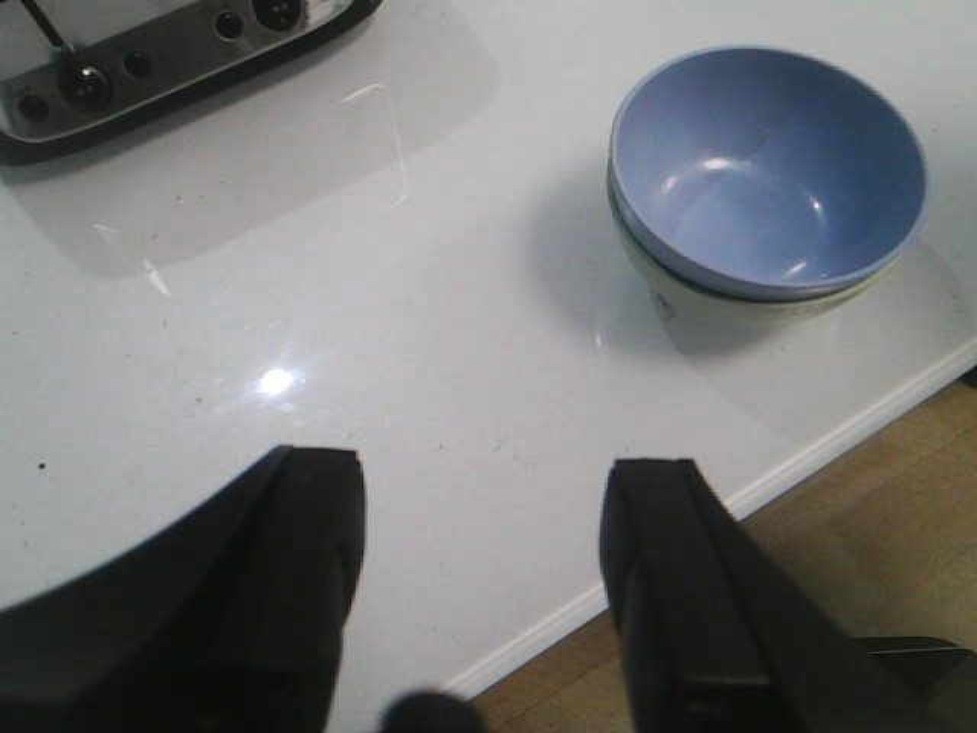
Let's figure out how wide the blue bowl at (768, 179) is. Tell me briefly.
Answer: The true width of the blue bowl at (768, 179) is 0.131 m.
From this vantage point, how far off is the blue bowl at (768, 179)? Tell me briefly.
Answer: Along the camera's viewing axis, the blue bowl at (768, 179) is 0.377 m out.
